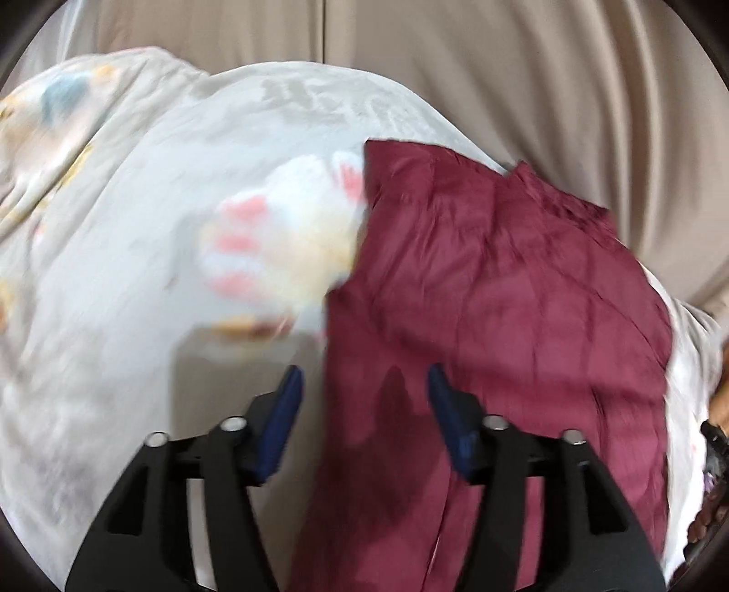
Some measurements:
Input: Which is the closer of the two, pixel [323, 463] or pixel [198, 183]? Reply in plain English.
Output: It looks like pixel [323, 463] is nearer.
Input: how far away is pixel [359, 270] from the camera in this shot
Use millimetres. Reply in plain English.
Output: It's roughly 197mm from the lens.
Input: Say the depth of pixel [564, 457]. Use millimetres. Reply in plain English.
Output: 54mm or so.
